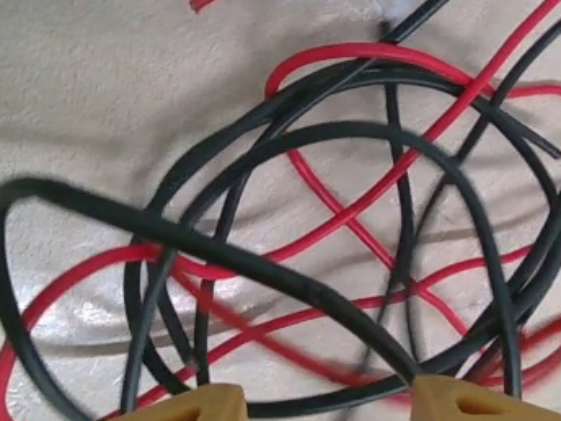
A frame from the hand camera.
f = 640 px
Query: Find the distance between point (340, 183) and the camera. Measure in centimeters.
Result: 16.9 centimeters
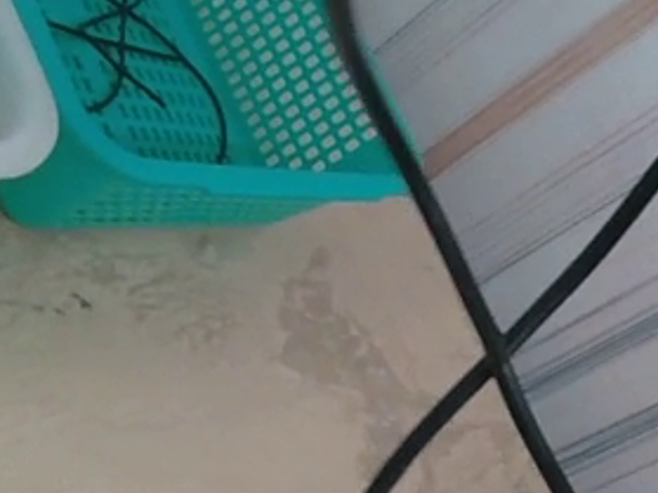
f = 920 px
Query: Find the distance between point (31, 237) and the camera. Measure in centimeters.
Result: 48.7 centimeters
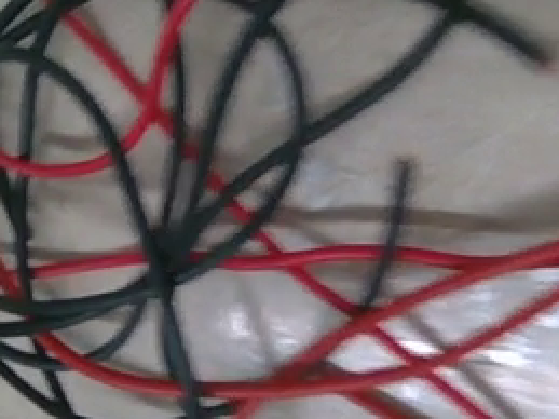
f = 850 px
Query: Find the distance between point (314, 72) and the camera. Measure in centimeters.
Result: 16.5 centimeters
